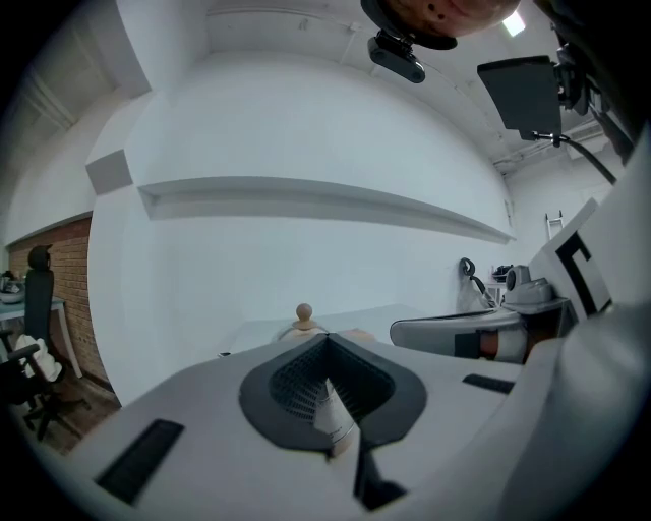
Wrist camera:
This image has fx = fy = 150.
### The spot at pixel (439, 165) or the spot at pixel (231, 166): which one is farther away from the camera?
The spot at pixel (439, 165), I'd say.

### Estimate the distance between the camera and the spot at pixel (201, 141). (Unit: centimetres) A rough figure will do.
56 cm.

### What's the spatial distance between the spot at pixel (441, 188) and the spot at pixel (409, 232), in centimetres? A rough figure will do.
About 54 cm.

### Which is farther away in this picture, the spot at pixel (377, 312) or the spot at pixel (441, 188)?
The spot at pixel (441, 188), it's more distant.

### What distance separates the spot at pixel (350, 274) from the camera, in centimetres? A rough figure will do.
The depth is 96 cm.

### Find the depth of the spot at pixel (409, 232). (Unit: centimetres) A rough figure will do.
It's about 113 cm away.

